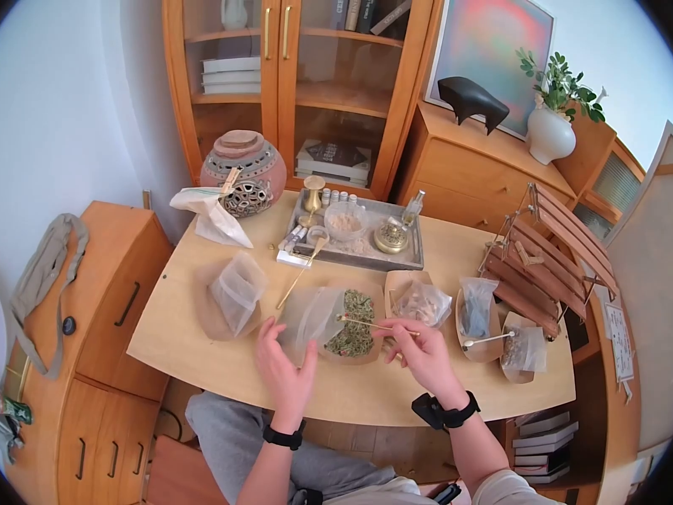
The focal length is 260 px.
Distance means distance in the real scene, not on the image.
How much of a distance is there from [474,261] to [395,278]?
0.273 metres

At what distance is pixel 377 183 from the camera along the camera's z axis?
2.837 feet

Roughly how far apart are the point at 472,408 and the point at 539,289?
505 millimetres

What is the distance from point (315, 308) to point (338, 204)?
0.947ft

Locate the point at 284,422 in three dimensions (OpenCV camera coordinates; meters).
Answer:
(-0.078, 0.261, 0.330)

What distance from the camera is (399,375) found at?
0.434 meters

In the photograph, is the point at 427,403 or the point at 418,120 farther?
the point at 418,120

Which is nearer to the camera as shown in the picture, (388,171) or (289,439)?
(289,439)

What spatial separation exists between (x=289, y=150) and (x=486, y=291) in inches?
28.14

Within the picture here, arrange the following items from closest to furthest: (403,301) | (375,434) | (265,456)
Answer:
(265,456) → (403,301) → (375,434)

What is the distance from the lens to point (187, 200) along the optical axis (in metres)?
0.444

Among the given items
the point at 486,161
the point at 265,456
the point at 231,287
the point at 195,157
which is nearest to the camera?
the point at 265,456

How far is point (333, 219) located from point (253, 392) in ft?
1.362

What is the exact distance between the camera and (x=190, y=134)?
75.1 centimetres

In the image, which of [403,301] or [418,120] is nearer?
[403,301]

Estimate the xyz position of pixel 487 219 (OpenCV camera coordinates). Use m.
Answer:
(0.563, -0.120, 0.837)

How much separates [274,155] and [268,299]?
317 mm

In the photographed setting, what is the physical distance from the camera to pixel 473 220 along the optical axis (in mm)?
850

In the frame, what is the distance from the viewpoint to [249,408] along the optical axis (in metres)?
0.454

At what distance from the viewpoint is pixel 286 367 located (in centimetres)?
35.5

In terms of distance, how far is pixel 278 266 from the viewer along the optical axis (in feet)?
1.757

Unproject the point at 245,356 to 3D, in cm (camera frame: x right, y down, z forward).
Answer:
(-15.9, 18.5, 41.1)

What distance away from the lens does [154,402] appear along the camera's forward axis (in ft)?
2.416
